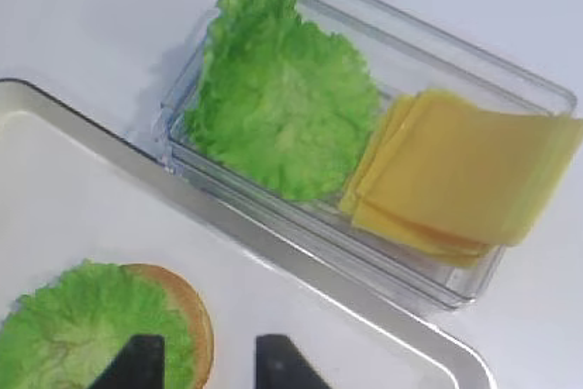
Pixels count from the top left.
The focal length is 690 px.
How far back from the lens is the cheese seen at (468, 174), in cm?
In this image, the depth of the cheese seen at (468, 174) is roughly 38.0 cm.

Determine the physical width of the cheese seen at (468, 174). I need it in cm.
The physical width of the cheese seen at (468, 174) comes out to 9.5 cm.

